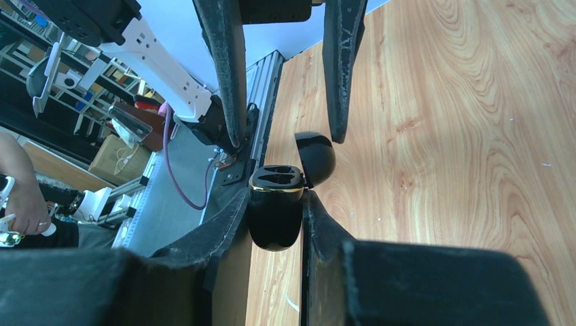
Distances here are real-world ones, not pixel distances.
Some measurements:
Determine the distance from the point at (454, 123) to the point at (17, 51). 431.8 centimeters
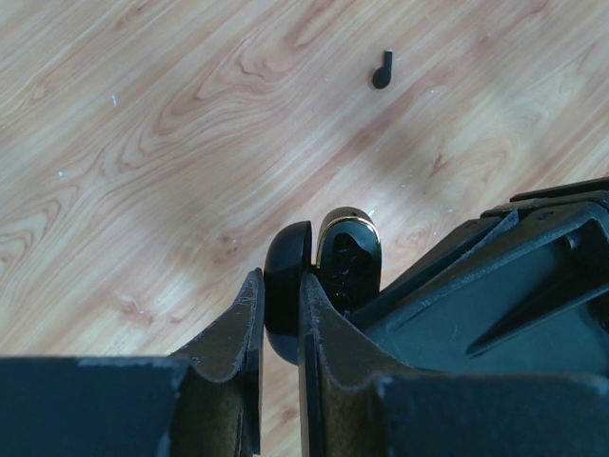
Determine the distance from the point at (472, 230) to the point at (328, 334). 8.7 centimeters
